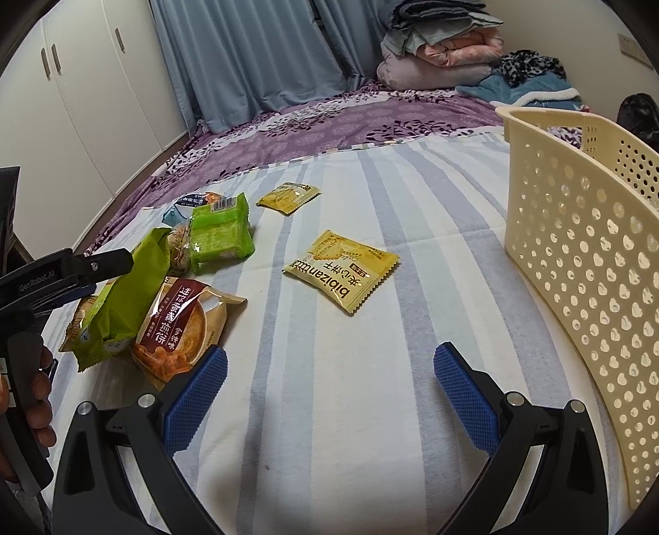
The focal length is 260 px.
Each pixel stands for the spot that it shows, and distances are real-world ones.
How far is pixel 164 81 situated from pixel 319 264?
5.281 ft

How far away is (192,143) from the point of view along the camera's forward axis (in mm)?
1204

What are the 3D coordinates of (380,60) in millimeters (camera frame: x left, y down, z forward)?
(-291, -1202, 1105)

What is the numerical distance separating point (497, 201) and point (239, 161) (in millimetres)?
768

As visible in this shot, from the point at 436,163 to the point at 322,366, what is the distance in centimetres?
29.1

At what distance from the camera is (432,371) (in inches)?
4.87

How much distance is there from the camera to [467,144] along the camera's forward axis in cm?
35.8

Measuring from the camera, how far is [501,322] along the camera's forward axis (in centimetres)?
13.0

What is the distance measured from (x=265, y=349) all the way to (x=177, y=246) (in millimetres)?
161

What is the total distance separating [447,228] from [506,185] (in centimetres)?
11.5

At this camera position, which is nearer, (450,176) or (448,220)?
(448,220)

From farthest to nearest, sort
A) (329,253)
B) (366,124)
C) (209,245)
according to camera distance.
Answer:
(366,124) → (209,245) → (329,253)

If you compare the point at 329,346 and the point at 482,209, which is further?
the point at 482,209

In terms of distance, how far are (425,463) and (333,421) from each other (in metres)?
0.054

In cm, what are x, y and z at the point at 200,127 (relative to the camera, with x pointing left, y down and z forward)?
(78.8, -86.3, 126.4)

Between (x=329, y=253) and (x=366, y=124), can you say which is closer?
(x=329, y=253)

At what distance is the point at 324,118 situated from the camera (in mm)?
867

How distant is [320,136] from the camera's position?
0.723 m

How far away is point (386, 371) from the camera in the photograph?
0.132 m

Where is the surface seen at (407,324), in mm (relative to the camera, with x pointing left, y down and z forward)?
(-48, 35, 150)

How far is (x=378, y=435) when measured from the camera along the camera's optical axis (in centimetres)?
10.8

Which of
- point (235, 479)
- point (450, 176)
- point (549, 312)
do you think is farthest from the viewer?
point (450, 176)

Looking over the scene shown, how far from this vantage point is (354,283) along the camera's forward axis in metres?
0.174
